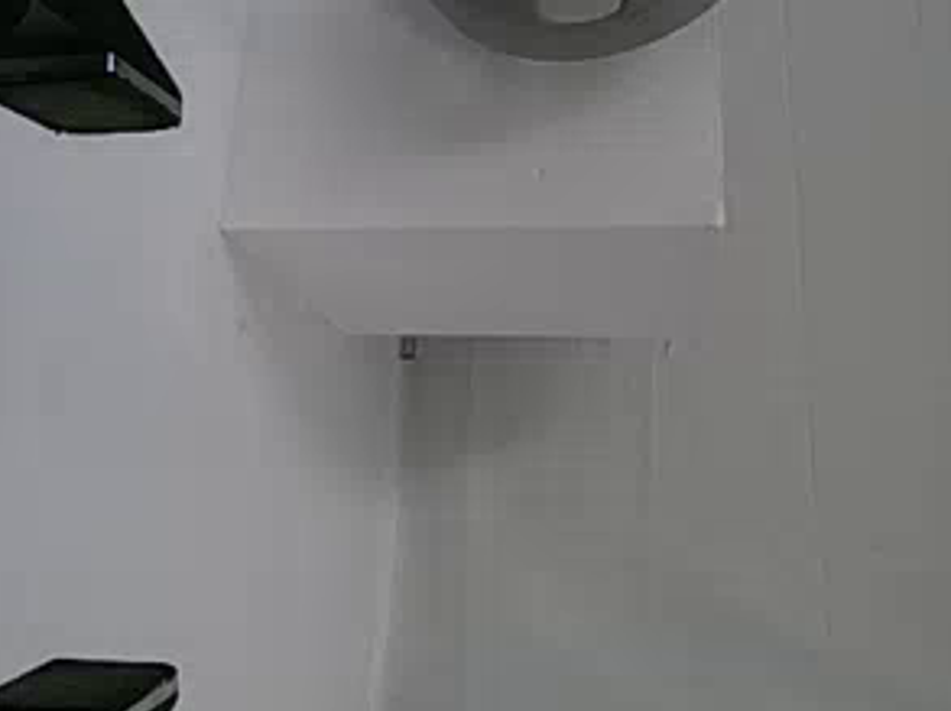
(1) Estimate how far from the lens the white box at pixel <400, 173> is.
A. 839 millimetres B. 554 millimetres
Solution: B
